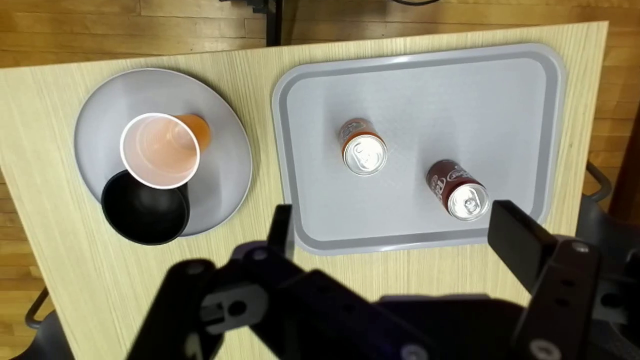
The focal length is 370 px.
For a grab at the centre of this view, which way would the grab be too far relative to the grey plate near (145,90), right or left?
right
Is it false that the cup sits left of the photo's centre?
no
